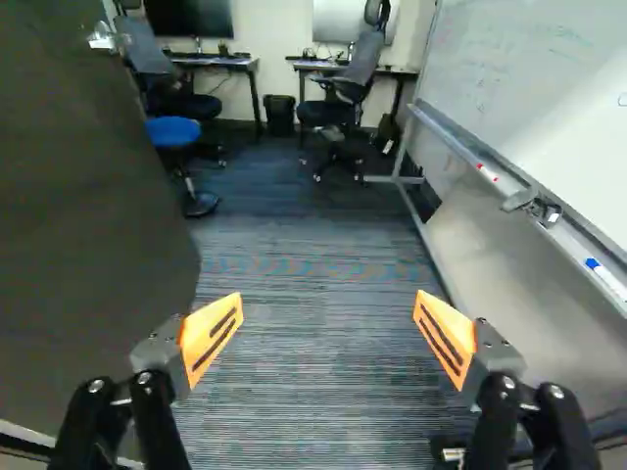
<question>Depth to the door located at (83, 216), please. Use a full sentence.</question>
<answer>Along the camera's viewing axis, the door located at (83, 216) is 522 mm out.</answer>
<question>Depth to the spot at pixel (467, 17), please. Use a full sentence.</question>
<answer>Along the camera's viewing axis, the spot at pixel (467, 17) is 1071 mm out.</answer>
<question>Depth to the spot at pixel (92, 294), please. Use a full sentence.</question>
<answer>Along the camera's viewing axis, the spot at pixel (92, 294) is 531 mm out.</answer>
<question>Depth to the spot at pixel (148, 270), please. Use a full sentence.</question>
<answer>Along the camera's viewing axis, the spot at pixel (148, 270) is 780 mm out.</answer>
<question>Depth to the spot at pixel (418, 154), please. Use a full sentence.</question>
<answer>Along the camera's viewing axis, the spot at pixel (418, 154) is 2246 mm out.</answer>
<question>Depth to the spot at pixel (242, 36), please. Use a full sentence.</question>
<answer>Along the camera's viewing axis, the spot at pixel (242, 36) is 2436 mm out.</answer>
